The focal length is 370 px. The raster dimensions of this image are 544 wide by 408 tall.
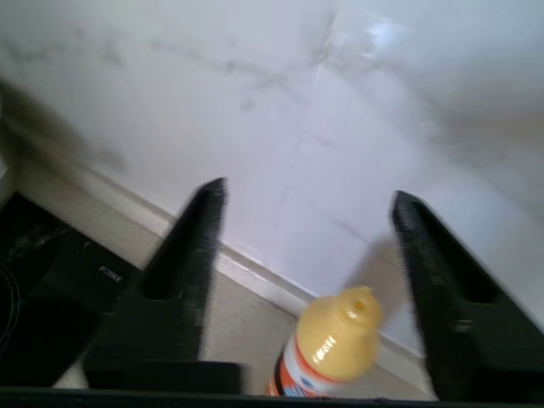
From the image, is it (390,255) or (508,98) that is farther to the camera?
(390,255)

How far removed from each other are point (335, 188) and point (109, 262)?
29.7 cm

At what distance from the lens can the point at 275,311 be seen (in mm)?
444

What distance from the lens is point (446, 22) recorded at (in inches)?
8.15

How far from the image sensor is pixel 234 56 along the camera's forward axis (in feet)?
0.96

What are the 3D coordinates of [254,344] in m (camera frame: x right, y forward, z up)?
(-0.020, 0.415, -0.159)

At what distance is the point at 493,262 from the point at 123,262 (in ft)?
1.30

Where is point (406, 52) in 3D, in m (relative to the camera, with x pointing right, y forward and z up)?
(0.083, 0.228, 0.094)

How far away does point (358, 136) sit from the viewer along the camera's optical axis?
28.5 cm

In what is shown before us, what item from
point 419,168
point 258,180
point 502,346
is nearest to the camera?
point 502,346

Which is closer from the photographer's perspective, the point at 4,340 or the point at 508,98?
the point at 508,98

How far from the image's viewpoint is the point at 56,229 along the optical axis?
470 mm

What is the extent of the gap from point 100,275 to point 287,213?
24.1cm

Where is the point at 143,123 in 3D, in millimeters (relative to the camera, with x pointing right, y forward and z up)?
(-130, 374, 82)

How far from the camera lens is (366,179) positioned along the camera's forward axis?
30.6 cm

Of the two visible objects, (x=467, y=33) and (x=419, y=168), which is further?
(x=419, y=168)

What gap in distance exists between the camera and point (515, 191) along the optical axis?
0.821 feet

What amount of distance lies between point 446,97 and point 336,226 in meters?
0.16

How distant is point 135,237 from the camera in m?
0.48

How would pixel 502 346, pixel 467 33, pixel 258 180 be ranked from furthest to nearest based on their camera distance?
1. pixel 258 180
2. pixel 467 33
3. pixel 502 346

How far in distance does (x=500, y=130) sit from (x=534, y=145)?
0.02 metres

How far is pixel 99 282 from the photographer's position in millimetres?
433

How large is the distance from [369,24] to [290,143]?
12.0 centimetres
